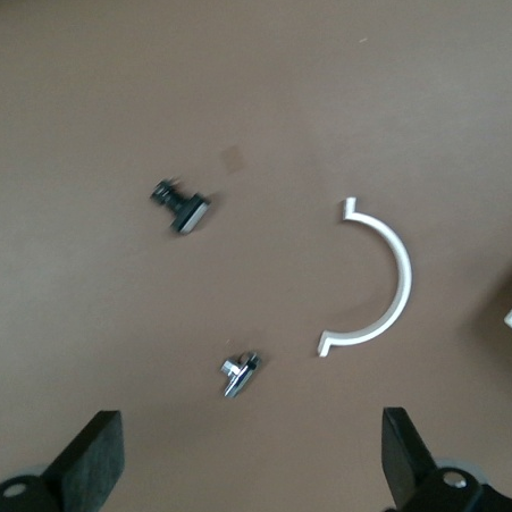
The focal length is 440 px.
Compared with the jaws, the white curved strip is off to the right.
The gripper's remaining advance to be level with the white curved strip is 36.2 cm.
